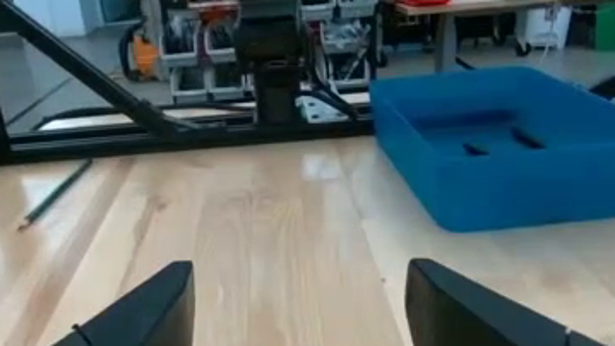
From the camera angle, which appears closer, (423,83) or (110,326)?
(110,326)

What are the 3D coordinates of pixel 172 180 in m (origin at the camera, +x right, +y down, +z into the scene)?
(-0.143, 0.008, 0.572)

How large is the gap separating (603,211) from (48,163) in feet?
1.873

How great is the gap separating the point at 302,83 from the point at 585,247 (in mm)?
361

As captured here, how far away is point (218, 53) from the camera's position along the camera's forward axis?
2160 millimetres

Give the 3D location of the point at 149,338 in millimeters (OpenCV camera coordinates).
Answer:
(-21, 22, 71)

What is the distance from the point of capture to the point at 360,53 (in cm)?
228.1

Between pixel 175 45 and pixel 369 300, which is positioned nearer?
pixel 369 300

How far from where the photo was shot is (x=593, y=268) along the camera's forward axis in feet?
1.312

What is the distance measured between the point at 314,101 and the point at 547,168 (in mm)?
328

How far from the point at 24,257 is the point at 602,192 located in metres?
0.462

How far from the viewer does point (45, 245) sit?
458mm

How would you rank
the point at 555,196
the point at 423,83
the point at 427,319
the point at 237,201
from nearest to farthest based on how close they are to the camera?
the point at 427,319 < the point at 555,196 < the point at 237,201 < the point at 423,83

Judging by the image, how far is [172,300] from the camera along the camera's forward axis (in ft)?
0.272

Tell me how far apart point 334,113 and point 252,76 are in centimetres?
10.8

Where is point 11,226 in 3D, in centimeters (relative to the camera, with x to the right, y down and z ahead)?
(-27.9, 5.1, 49.4)

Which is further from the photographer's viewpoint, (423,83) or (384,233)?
(423,83)

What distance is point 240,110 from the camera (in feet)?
2.484

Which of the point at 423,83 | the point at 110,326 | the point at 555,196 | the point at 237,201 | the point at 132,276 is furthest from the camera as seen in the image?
the point at 423,83

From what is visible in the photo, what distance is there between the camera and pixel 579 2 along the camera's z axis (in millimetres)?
2252

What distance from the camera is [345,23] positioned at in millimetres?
2185

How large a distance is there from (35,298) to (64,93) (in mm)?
3620

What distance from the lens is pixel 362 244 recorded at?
0.441 m
